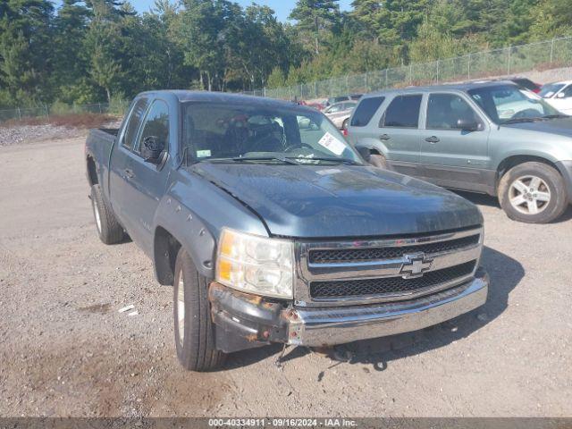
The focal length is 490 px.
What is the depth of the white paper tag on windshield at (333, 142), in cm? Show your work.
Endpoints: (321, 136), (343, 151)
True size: about 23.3 cm
Apparent size = sqrt((343 - 321)^2 + (151 - 136)^2) = 27 px
Distance from the camera = focal length * true size / apparent size = 490 * 23.3 / 27 = 422.9 cm
